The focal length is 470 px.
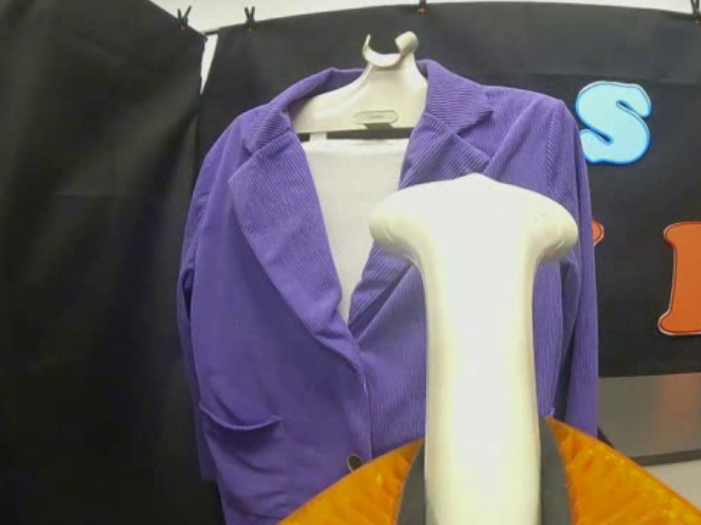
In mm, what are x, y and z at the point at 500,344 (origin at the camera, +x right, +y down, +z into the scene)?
(41, 27, 127)

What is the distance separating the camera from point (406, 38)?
49.4cm

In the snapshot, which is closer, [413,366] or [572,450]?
[572,450]

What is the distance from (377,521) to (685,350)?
3.798 ft

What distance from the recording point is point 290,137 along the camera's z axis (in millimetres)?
504

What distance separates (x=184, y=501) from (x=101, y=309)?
0.67 meters

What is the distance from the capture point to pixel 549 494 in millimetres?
88

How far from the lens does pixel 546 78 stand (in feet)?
3.46

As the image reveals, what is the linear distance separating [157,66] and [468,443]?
141.9 cm

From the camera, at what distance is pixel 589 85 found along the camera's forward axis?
1.01 m

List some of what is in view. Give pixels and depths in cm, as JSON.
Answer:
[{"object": "smooth cream plastic garment steamer", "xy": [477, 399], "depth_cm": 11.6}, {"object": "soft purple corduroy jacket", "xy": [275, 325], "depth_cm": 47.6}]

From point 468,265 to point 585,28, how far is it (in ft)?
4.26

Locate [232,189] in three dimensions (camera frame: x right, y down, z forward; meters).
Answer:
(-0.131, -0.087, 0.496)

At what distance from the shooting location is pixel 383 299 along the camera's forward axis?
0.44 m

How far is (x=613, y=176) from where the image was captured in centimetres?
98.2

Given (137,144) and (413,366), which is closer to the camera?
(413,366)

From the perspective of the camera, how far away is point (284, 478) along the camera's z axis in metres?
0.46
